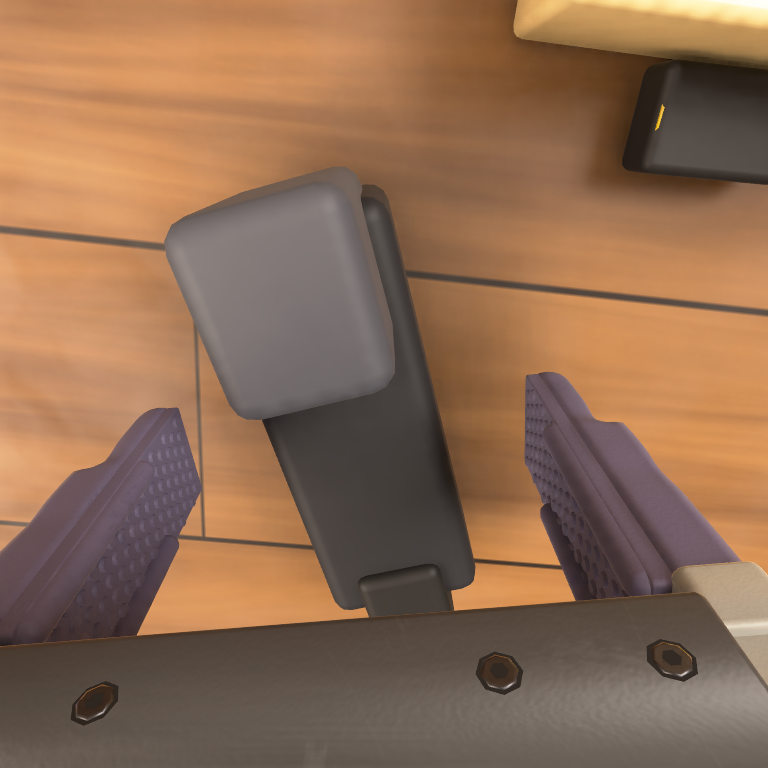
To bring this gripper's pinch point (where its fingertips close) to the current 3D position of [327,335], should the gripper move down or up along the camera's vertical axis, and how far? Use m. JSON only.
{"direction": "up", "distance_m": 0.024}

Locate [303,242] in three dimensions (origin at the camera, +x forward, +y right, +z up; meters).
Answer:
(0.099, -0.015, 0.026)

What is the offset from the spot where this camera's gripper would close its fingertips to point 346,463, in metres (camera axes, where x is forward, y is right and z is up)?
(0.003, -0.003, -0.009)

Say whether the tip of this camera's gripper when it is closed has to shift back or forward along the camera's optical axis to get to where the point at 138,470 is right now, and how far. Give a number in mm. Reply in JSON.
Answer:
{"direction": "back", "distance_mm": 32}

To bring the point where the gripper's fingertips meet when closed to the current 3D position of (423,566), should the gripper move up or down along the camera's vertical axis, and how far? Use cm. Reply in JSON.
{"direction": "down", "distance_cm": 4.4}

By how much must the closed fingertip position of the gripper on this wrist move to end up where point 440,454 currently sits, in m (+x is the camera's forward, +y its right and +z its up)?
(0.004, 0.024, -0.006)

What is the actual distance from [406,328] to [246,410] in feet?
0.156

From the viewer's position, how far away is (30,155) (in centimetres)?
16.2

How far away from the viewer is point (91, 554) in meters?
0.098

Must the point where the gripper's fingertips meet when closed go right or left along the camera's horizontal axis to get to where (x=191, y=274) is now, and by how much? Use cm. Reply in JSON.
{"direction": "left", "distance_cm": 2.9}

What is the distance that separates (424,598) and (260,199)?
13.3 cm

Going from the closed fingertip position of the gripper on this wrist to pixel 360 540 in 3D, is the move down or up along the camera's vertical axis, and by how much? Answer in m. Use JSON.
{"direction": "down", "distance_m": 0.035}

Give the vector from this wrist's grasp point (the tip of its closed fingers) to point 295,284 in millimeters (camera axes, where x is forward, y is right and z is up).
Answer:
(-50, -9, 33)

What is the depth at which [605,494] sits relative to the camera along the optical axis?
0.096m

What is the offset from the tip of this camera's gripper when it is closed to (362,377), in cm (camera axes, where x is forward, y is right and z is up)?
(-4.2, 0.3, 1.6)

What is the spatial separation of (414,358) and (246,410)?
1.92 inches

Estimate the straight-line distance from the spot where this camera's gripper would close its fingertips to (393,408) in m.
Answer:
0.014

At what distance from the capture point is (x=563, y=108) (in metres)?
0.158

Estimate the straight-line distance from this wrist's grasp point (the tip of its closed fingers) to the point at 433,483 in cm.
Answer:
2.8

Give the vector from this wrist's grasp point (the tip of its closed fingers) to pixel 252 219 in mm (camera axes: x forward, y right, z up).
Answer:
(-54, -16, 44)
